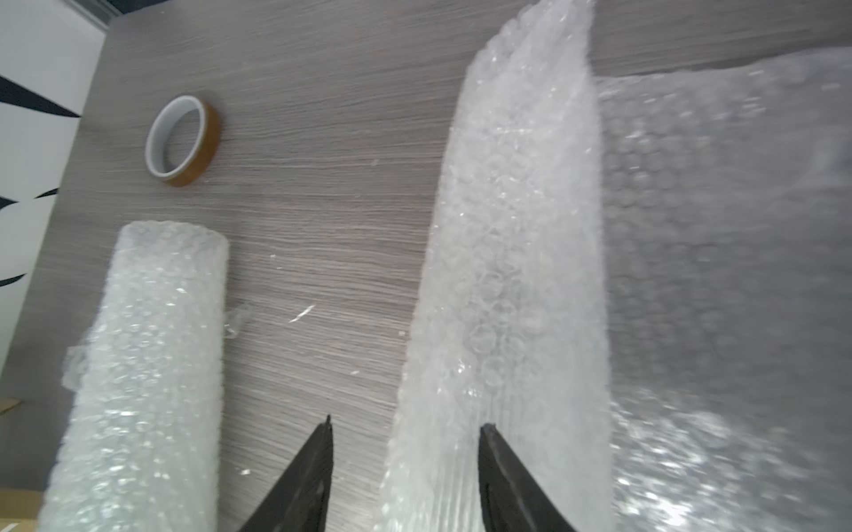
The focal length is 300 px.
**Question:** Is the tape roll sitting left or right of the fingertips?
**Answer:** Left.

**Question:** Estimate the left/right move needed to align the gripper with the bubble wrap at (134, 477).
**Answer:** 16.0 cm left.

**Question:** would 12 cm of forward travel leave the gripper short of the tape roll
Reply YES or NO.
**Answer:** YES.

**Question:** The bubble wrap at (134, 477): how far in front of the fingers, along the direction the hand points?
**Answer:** Approx. 3.9 cm.

